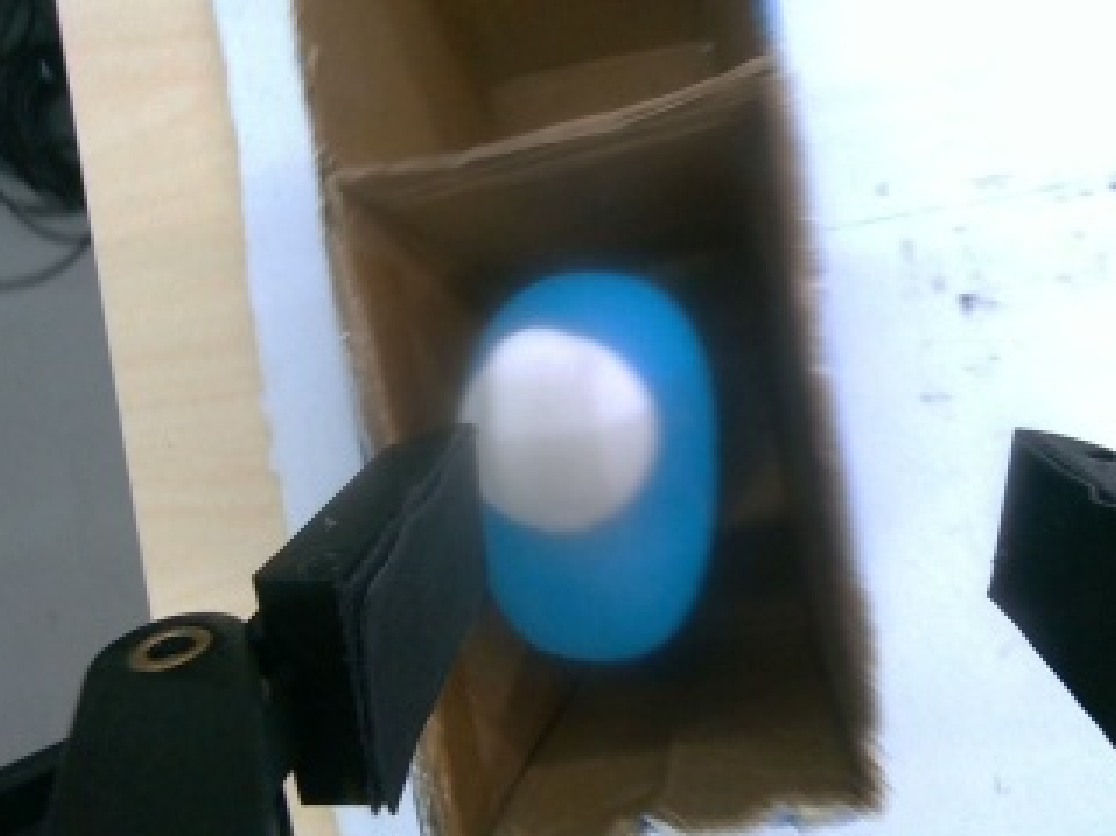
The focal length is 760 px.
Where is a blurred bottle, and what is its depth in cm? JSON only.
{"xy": [606, 540], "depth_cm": 13.2}
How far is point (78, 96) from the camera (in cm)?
37.0
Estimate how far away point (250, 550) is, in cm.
35.6
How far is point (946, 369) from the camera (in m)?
0.310
